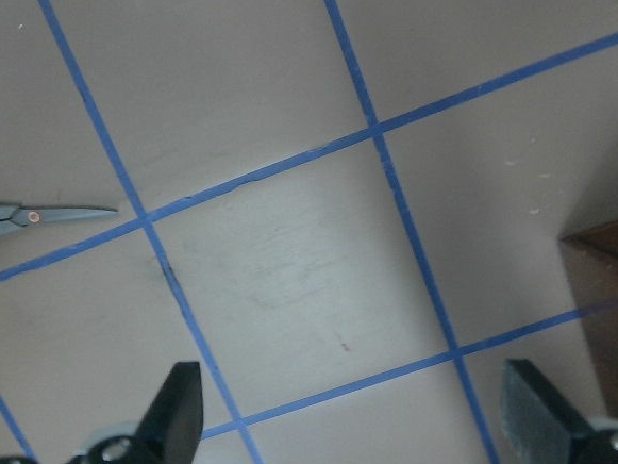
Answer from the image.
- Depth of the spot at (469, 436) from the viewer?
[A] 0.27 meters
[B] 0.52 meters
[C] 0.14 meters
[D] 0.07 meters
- [B] 0.52 meters
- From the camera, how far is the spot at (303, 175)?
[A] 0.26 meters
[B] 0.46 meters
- [B] 0.46 meters
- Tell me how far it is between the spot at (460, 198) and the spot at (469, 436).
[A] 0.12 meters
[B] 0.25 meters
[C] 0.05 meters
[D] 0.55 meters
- [B] 0.25 meters
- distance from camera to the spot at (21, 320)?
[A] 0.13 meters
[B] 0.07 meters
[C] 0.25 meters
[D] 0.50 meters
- [D] 0.50 meters
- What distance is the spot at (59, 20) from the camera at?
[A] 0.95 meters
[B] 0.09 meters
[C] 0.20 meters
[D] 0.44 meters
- [D] 0.44 meters
